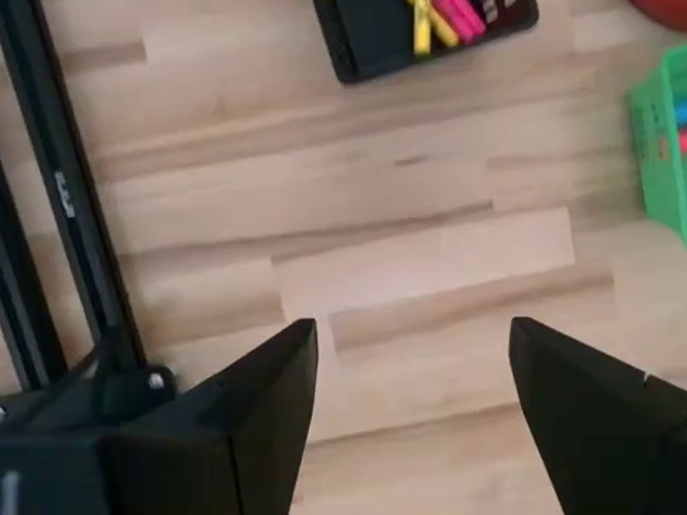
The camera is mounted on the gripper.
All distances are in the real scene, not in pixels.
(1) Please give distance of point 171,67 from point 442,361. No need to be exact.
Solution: 269 mm
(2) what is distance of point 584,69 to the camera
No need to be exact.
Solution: 295 mm
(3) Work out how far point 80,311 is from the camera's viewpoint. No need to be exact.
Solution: 323 mm
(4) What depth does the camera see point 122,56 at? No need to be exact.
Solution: 304 mm
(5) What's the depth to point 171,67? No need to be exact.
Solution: 304 mm
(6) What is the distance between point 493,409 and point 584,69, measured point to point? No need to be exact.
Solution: 246 mm
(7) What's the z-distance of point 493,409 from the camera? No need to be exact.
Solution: 334 mm
